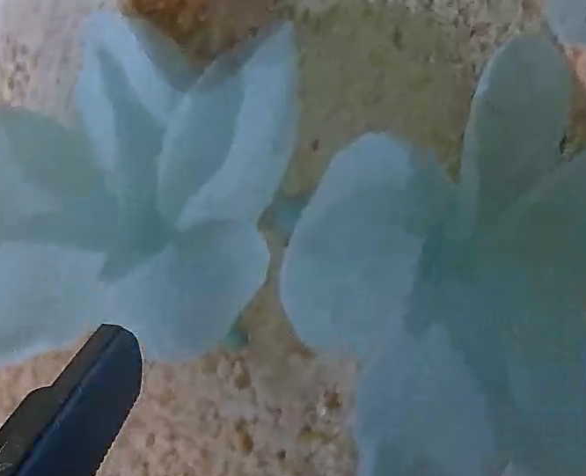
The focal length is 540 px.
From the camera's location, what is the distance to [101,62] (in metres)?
0.214

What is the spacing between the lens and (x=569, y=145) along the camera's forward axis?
22.2 cm

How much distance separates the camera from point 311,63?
0.219 m

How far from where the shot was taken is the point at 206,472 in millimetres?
204

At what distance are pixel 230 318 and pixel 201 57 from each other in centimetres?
10.8

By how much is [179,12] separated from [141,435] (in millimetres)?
177

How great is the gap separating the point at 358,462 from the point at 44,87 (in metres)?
0.205

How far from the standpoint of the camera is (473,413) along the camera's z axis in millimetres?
211

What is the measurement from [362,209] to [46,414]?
15.5 centimetres

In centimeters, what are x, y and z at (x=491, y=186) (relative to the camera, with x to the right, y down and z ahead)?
(8.4, -2.1, 21.9)

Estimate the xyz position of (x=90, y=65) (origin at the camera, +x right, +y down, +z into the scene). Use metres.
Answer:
(-0.090, -0.071, 0.214)

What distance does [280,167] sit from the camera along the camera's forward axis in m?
0.215

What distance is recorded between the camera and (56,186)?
8.25 inches

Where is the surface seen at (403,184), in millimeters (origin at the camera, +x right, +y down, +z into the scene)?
(45, -22, 217)

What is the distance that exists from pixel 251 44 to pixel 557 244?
0.160m

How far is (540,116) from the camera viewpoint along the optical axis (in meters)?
0.222

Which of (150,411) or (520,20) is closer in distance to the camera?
(150,411)

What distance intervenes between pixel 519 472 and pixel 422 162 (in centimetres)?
14.6

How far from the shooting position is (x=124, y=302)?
208mm
